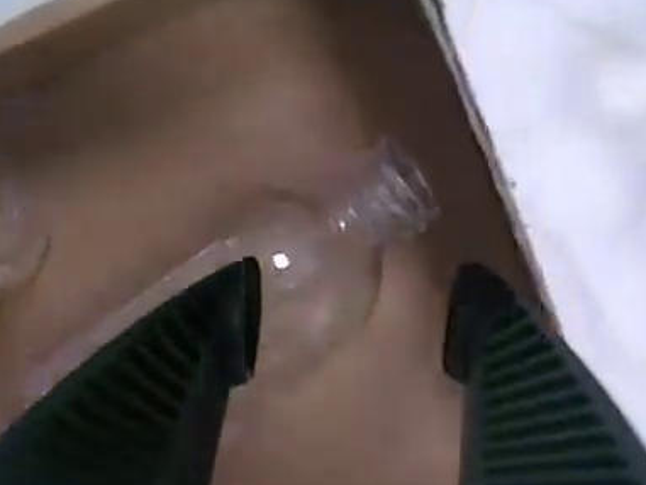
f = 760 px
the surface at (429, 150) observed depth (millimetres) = 164
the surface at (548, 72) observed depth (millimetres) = 154
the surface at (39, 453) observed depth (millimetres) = 91
